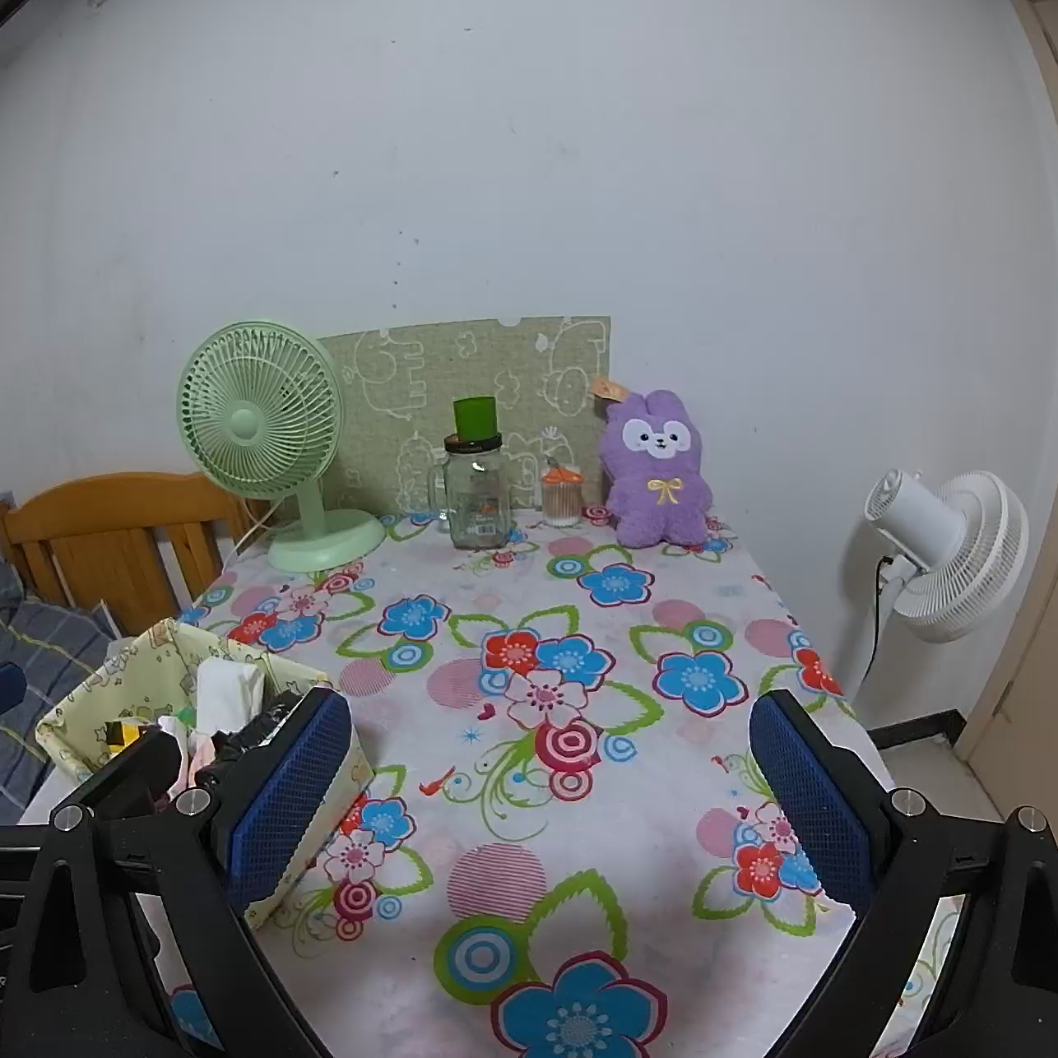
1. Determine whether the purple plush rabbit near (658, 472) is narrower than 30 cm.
Yes.
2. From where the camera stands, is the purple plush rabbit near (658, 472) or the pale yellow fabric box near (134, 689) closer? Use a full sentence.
Out of the purple plush rabbit near (658, 472) and the pale yellow fabric box near (134, 689), closest to the camera is the pale yellow fabric box.
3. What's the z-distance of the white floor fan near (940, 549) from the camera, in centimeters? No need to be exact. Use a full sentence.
The estimated depth of the white floor fan near (940, 549) from the camera is 59 cm.
